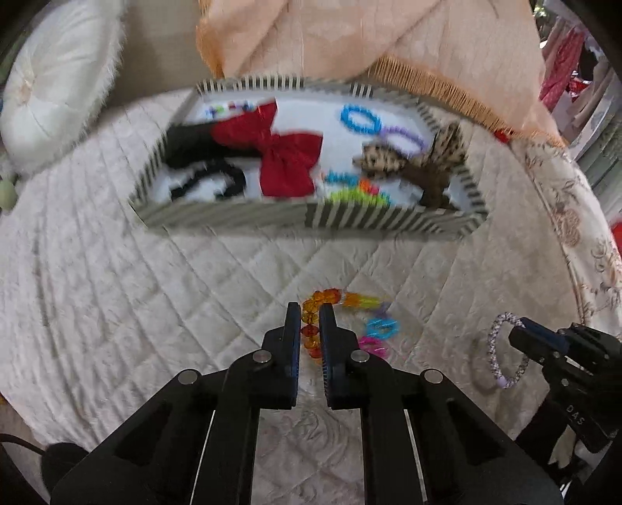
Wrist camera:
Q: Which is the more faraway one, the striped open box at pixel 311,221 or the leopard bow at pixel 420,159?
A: the leopard bow
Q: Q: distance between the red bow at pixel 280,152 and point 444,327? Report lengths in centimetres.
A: approximately 20.8 cm
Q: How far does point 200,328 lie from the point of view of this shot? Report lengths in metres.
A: approximately 0.152 m
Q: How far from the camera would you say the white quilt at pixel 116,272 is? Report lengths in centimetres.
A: approximately 16.1 cm
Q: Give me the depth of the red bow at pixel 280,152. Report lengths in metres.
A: approximately 0.201 m
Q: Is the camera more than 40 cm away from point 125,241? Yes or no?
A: no
